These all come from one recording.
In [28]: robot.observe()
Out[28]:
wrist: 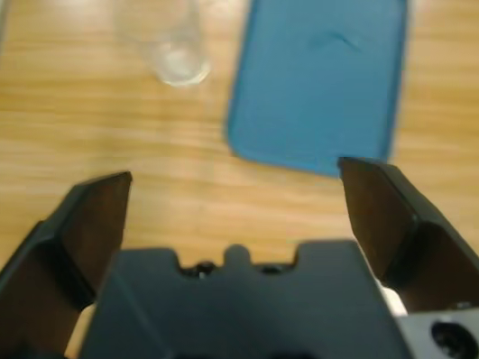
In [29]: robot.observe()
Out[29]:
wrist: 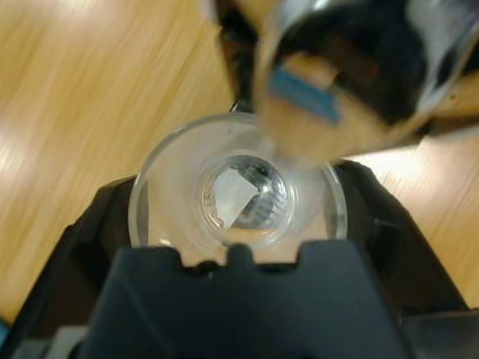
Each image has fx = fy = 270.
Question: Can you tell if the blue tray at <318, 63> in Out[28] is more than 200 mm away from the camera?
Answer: yes

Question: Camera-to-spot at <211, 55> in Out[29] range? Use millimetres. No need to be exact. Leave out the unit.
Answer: 220

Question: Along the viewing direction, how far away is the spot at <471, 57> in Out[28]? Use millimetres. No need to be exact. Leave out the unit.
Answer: 284

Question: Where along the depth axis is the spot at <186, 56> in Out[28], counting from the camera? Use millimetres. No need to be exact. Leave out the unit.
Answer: 318

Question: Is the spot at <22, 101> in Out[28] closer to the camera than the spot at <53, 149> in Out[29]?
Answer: no

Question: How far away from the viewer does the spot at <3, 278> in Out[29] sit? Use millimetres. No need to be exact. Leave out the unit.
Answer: 220

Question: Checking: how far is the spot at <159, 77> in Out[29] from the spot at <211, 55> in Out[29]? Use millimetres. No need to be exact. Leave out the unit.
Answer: 46

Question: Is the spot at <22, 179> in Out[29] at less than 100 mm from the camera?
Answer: no

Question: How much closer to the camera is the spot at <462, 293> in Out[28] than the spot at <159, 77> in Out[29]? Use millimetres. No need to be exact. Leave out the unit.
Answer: 158

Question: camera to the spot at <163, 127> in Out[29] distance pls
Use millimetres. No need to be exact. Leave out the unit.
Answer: 219

